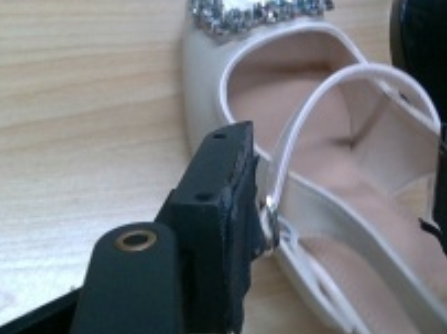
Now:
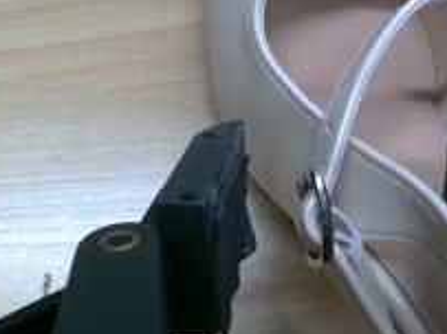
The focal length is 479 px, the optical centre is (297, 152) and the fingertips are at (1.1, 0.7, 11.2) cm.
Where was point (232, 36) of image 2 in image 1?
[203, 106]
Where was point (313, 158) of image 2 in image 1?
[264, 190]
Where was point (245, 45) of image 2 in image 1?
[213, 112]
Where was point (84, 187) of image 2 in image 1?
[96, 222]
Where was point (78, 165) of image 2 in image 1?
[90, 206]
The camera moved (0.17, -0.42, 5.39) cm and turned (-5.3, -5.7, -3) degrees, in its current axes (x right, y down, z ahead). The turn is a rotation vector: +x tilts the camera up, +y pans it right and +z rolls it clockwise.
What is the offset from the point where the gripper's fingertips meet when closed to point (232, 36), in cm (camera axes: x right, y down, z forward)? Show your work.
Match in image 1: (203, 106)
Lens distortion: small
With the camera's turn undone = (203, 106) rotated by (5.3, 5.7, 3) degrees = (254, 58)
Shift in x = 254 − 232 = 22 px
Pixels from centre = 254 − 297 = -43 px
Depth = (focal length × move right − pixels from centre × move ahead) ÷ shift = (479 × 0.17 − (-43) × 5.39) ÷ 22 = (81.43 − (-231.77)) ÷ 22 = 313.2 ÷ 22 = 14.2 cm
Right of the camera = (x − centre x) × depth ÷ focal length = (232 − 297) × 14.2 ÷ 479 = -1.9 cm
Down from the camera = (y − centre y) × depth ÷ focal length = (36 − 152) × 14.2 ÷ 479 = -3.4 cm
From the fingertips = (right, down, depth) − fingertips = (-1.9, -3.4, 14.2) − (1.1, 0.7, 11.2) = (-3.0, -4.1, 3.0) cm
Between the fingers? no
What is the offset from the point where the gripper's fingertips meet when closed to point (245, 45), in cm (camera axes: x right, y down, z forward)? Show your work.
Match in image 1: (213, 112)
Lens distortion: small
With the camera's turn undone = (213, 112) rotated by (5.3, 5.7, 3) degrees = (264, 65)
Shift in y = 65 − 45 = 20 px
Pixels from centre = 65 − 152 = -87 px
Depth = (focal length × move down − pixels from centre × move ahead) ÷ shift = (479 × (-0.42) − (-87) × 5.39) ÷ 20 = (-201.18 − (-468.93)) ÷ 20 = 267.75 ÷ 20 = 13.4 cm
Right of the camera = (x − centre x) × depth ÷ focal length = (245 − 297) × 13.4 ÷ 479 = -1.5 cm
Down from the camera = (y − centre y) × depth ÷ focal length = (45 − 152) × 13.4 ÷ 479 = -3.0 cm
From the fingertips = (right, down, depth) − fingertips = (-1.5, -3.0, 13.4) − (1.1, 0.7, 11.2) = (-2.6, -3.7, 2.2) cm
Between the fingers? no
